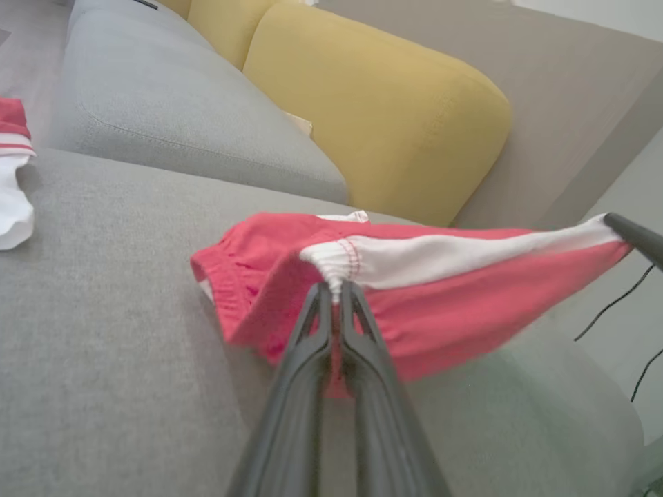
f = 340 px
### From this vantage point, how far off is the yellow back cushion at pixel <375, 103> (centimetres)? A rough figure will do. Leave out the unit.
84

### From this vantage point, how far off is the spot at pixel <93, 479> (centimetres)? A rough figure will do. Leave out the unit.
13

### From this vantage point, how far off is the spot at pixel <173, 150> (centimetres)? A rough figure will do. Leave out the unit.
55

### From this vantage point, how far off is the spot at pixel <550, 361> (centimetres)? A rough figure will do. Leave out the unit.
41

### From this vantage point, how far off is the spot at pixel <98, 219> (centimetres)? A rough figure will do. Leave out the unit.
25

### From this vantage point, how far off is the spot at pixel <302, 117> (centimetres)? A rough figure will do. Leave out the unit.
109

